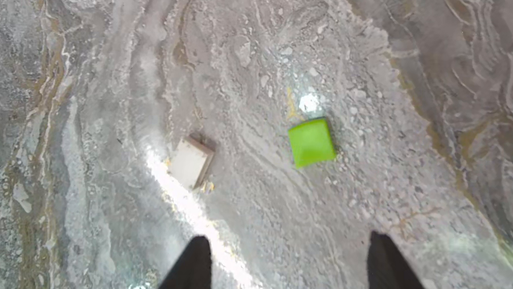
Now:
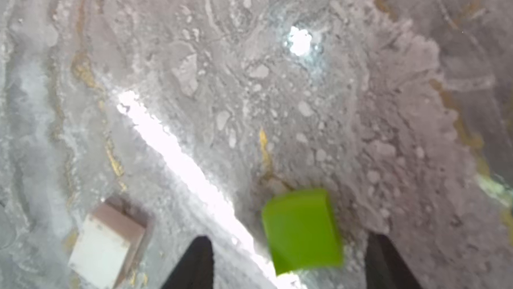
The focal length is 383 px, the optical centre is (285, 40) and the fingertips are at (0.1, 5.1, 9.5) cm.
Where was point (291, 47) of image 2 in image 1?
[305, 36]
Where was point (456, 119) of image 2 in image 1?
[399, 74]
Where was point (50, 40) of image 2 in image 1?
[161, 36]
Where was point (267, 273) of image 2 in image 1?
[290, 176]
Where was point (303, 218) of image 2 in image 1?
[312, 138]
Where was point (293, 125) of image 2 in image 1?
[306, 81]
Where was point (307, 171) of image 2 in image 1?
[314, 109]
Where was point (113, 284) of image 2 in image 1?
[191, 191]
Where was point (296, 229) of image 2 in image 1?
[308, 146]
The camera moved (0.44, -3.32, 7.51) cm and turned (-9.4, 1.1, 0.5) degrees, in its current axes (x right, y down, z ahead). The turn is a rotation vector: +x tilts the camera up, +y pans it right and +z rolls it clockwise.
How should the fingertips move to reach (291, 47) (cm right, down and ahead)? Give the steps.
Match in image 1: (305, 36)
Lens distortion: small
Corrected for the turn = (305, 36) rotated by (9.4, -1.1, -0.5) degrees = (298, -28)
Parallax in y = -28 - 47 = -75 px
Pixels from centre = -28 - 40 = -68 px
Depth = (focal length · move down - pixels from centre · move ahead) / parallax = (383 · (-3.32) - (-68) · 7.51) / (-75) = (-1271.56 - (-510.68)) / (-75) = -760.88 / (-75) = 10.1 cm
Right of the camera = (x - centre x) · depth / focal length = (291 - 285) · 10.1 / 383 = 0.2 cm
Down from the camera = (y - centre y) · depth / focal length = (47 - 40) · 10.1 / 383 = 0.2 cm
From the fingertips = (right, down, depth) - fingertips = (0.2, 0.2, 10.1) - (0.1, 5.1, 9.5) = (0.1, -4.9, 0.6) cm
Between the fingers? no
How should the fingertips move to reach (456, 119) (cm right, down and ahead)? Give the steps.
Match in image 1: (399, 74)
Lens distortion: small
Corrected for the turn = (399, 74) rotated by (9.4, -1.1, -0.5) degrees = (391, 10)
Parallax in y = 10 - 119 = -109 px
Pixels from centre = 10 - 40 = -30 px
Depth = (focal length · move down - pixels from centre · move ahead) / parallax = (383 · (-3.32) - (-30) · 7.51) / (-109) = (-1271.56 - (-225.3)) / (-109) = -1046.26 / (-109) = 9.6 cm
Right of the camera ≈ 4.3 cm
Down from the camera ≈ 1.8 cm
From the fingertips = (right, down, depth) - fingertips = (4.3, 1.8, 9.6) - (0.1, 5.1, 9.5) = (4.2, -3.3, 0.1) cm
Between the fingers? no
